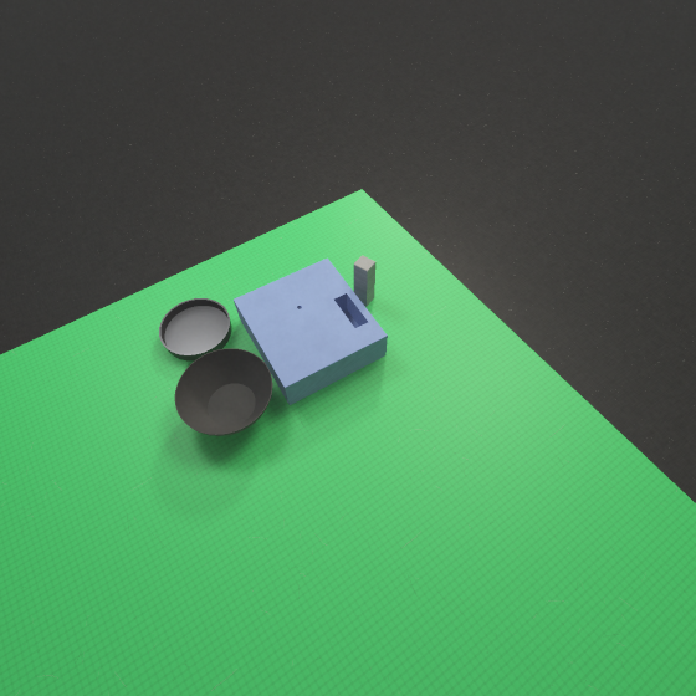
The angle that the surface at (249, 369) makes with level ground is 53°.
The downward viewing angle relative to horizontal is 57°.
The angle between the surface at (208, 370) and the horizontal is 56°.
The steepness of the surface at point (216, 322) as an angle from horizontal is 0°.
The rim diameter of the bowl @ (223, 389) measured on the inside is 0.146 m.
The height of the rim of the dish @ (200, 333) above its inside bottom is 0.017 m.
